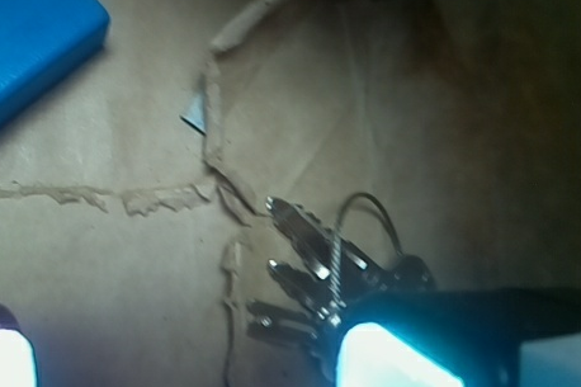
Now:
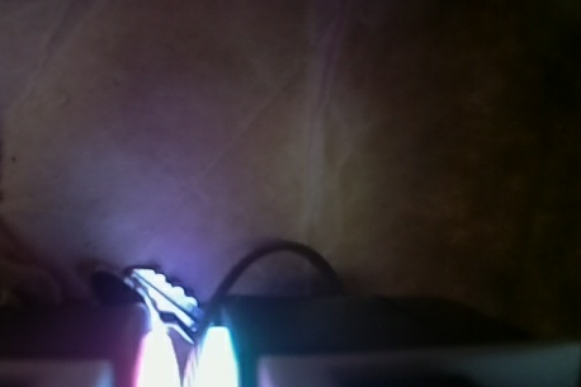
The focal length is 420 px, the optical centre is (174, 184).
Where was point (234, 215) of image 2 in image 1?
[332, 176]
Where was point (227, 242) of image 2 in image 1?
[331, 192]
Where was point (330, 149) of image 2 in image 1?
[376, 141]
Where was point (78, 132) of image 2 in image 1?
[255, 131]
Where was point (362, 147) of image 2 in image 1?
[393, 139]
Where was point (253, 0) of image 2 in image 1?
[328, 70]
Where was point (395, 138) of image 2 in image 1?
[409, 133]
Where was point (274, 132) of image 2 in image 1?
[347, 133]
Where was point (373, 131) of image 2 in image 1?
[397, 130]
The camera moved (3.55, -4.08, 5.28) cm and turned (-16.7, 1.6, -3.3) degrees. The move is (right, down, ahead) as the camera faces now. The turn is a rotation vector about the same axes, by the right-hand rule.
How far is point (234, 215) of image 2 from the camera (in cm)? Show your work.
Match in image 1: (332, 176)
Lens distortion: small
With the camera's turn undone = (332, 176) rotated by (16.7, -1.6, 3.3) degrees = (329, 59)
Shift in y = 59 - 215 = -156 px
Pixels from centre = 59 - 184 = -125 px
Depth = (focal length · move down - pixels from centre · move ahead) / shift = (420 · (-4.08) - (-125) · 5.28) / (-156) = (-1713.6 - (-660)) / (-156) = -1053.6 / (-156) = 6.8 cm
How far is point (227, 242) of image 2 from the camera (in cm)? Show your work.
Match in image 1: (331, 192)
Lens distortion: small
With the camera's turn undone = (331, 192) rotated by (16.7, -1.6, 3.3) degrees = (326, 76)
Shift in y = 76 - 242 = -166 px
Pixels from centre = 76 - 184 = -108 px
Depth = (focal length · move down - pixels from centre · move ahead) / shift = (420 · (-4.08) - (-108) · 5.28) / (-166) = (-1713.6 - (-570.24)) / (-166) = -1143.36 / (-166) = 6.9 cm
